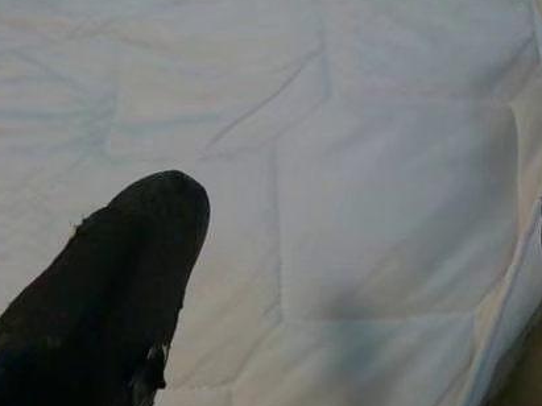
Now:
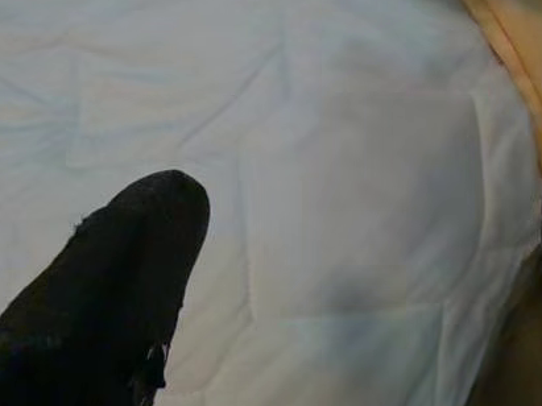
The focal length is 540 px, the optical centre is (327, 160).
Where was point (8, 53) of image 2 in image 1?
[51, 40]
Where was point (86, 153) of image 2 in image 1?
[123, 143]
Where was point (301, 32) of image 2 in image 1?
[342, 33]
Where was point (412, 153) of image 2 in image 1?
[450, 160]
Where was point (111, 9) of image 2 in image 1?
[153, 2]
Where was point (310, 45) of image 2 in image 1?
[351, 46]
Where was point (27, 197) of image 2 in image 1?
[63, 183]
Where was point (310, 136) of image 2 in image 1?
[348, 137]
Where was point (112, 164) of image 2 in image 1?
[149, 155]
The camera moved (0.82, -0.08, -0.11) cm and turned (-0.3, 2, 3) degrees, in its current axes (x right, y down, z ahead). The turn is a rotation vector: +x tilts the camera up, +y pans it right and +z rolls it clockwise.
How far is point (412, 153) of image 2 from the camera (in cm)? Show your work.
Match in image 1: (450, 160)
Lens distortion: small
With the camera's turn undone = (450, 160) rotated by (0.3, -2, -3) degrees = (430, 151)
Disparity in x = 430 - 412 = 18 px
Pixels from centre = 430 - 327 = 103 px
Depth = (focal length * move right - pixels from centre * move ahead) / disparity = (540 * 0.82 - 103 * (-0.11)) / 18 = (442.8 - (-11.33)) / 18 = 454.13 / 18 = 25.2 cm
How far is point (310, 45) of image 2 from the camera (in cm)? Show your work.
Match in image 1: (351, 46)
Lens distortion: small
With the camera's turn undone = (351, 46) rotated by (0.3, -2, -3) degrees = (326, 43)
Disparity in x = 326 - 310 = 16 px
Pixels from centre = 326 - 327 = -1 px
Depth = (focal length * move right - pixels from centre * move ahead) / disparity = (540 * 0.82 - (-1) * (-0.11)) / 16 = (442.8 - 0.11) / 16 = 442.69 / 16 = 27.7 cm
